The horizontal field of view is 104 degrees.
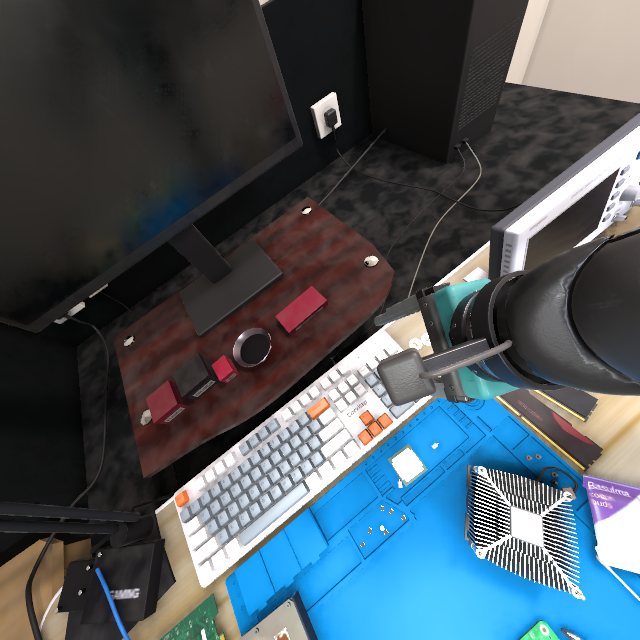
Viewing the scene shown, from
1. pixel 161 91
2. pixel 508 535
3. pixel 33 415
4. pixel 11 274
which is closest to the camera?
pixel 508 535

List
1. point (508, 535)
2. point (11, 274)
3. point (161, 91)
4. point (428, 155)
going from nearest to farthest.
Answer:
point (508, 535)
point (161, 91)
point (11, 274)
point (428, 155)

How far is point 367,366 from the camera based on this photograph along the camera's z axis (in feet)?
1.322

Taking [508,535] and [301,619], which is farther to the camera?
[301,619]

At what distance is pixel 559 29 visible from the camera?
1.019 meters

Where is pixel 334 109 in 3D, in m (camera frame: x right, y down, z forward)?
(0.042, -0.617, 0.726)

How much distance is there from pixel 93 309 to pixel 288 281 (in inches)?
26.87

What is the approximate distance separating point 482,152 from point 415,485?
2.825ft

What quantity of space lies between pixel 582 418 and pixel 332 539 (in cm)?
35.9

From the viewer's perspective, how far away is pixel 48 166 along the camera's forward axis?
0.874 ft

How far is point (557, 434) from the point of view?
0.315 m

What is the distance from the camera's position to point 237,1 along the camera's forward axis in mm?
266

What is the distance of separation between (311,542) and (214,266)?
1.554 ft

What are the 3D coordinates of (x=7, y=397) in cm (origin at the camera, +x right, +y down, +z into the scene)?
(-70.0, 17.4, 55.5)

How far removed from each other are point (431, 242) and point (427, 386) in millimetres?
582

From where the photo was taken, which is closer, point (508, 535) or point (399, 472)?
point (508, 535)

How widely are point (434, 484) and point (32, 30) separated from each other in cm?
62.0

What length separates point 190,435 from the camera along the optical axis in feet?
1.282

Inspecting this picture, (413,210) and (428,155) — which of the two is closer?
(413,210)

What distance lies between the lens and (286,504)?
0.345 metres

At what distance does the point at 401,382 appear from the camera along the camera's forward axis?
129 millimetres

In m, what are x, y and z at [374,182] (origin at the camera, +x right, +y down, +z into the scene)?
(0.170, -0.428, 0.772)

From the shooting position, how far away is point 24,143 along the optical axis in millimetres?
248
